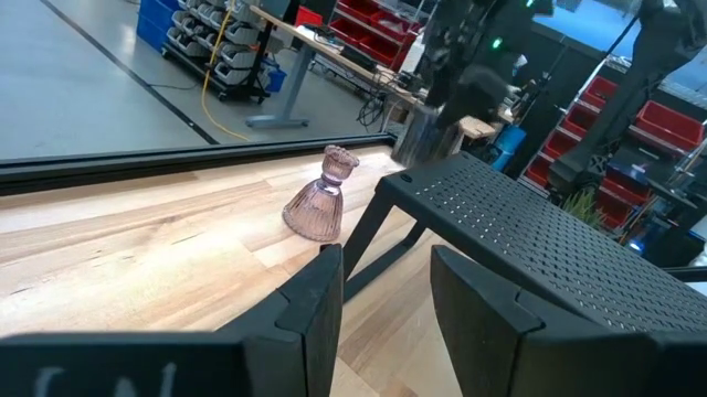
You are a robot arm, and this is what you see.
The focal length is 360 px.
**Compute the distance between the fingertips and the black perforated tray @ (x=509, y=229). Tell me briefly.**
17.3 cm.

